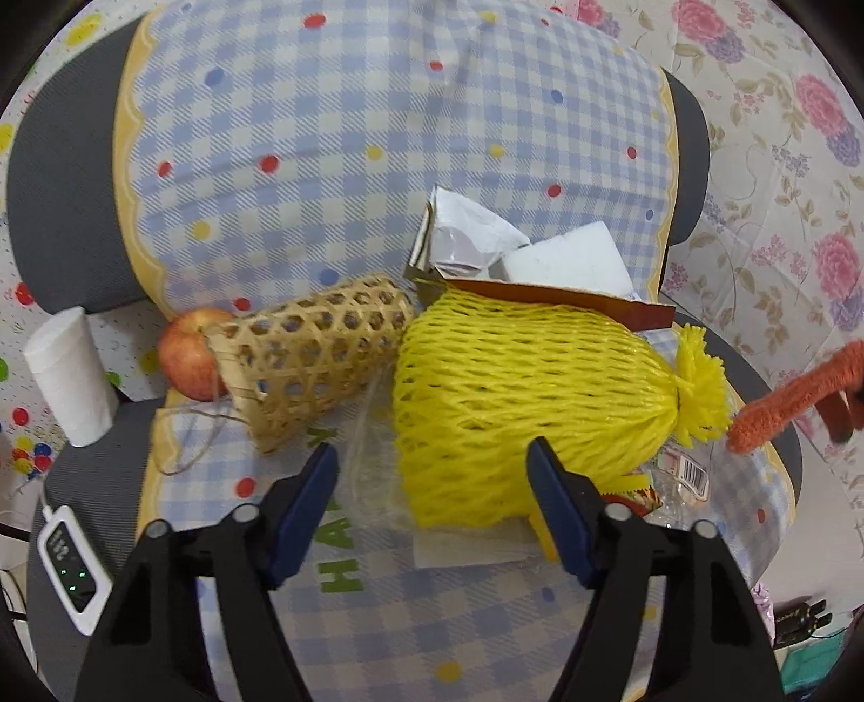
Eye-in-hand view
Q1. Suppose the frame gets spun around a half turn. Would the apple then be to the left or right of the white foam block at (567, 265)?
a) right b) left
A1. a)

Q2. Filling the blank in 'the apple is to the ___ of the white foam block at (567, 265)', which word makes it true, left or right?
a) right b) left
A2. b)

